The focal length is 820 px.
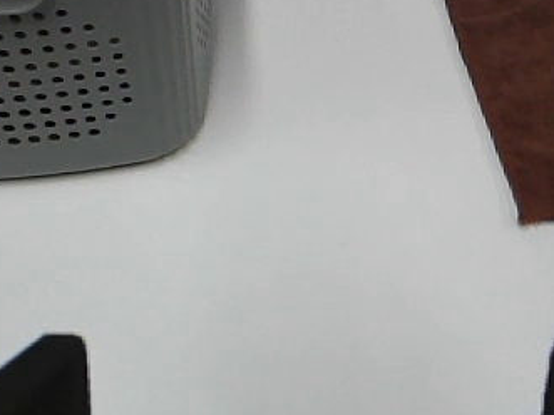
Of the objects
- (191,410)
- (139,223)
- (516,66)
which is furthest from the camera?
(516,66)

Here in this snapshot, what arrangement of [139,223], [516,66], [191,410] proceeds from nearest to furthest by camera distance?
[191,410], [139,223], [516,66]

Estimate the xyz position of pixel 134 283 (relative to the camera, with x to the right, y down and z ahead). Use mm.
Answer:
(-74, 39, 436)

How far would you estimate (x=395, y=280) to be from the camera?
0.433m

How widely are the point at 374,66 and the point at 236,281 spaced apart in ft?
0.617

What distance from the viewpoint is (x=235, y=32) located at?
561mm

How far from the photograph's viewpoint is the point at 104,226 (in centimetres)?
46.0

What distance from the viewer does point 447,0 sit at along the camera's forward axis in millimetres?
577

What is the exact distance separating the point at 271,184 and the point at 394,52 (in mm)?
140

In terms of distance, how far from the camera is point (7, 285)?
43.7cm

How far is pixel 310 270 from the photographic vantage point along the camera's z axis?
438 millimetres

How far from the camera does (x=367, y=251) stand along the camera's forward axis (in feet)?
1.459

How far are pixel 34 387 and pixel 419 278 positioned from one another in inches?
13.74

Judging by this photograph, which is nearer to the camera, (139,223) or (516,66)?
(139,223)

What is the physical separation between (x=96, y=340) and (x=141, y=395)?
0.039 metres

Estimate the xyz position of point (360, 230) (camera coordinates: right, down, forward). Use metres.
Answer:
(0.046, 0.012, 0.454)

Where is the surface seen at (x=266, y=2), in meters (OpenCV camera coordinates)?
(-0.007, -0.145, 0.581)

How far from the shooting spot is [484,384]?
39.5 cm

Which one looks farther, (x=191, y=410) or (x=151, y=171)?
(x=151, y=171)

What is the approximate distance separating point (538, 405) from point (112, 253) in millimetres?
229

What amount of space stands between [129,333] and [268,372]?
0.072 meters

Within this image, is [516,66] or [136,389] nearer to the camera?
[136,389]

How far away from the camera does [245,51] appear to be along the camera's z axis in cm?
54.9
